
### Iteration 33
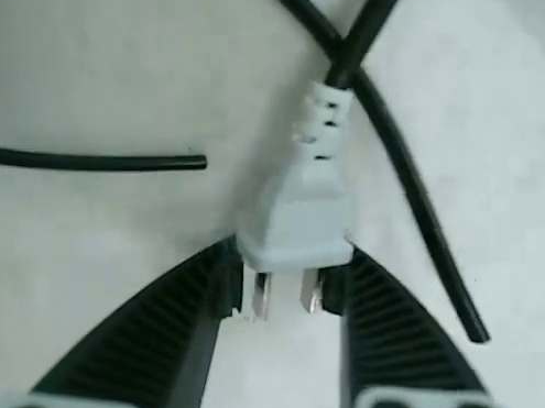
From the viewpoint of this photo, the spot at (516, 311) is 0.13 meters away.
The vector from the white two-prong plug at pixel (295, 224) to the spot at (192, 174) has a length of 0.03 meters.
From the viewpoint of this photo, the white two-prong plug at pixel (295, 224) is 0.11 meters away.
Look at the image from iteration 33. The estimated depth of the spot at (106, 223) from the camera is 0.12 meters.

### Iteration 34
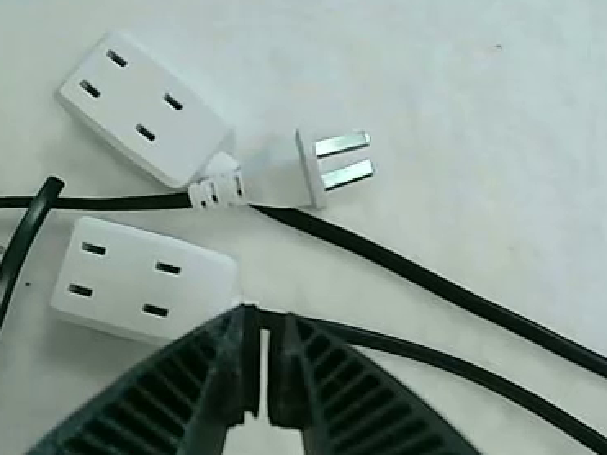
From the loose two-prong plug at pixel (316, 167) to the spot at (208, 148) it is 0.03 meters.
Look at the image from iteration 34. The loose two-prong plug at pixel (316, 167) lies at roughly 0.21 meters from the camera.
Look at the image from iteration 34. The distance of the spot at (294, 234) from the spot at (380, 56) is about 0.07 meters.
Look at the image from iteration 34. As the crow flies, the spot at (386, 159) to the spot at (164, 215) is 0.07 meters.
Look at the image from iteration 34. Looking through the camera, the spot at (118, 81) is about 0.22 meters away.
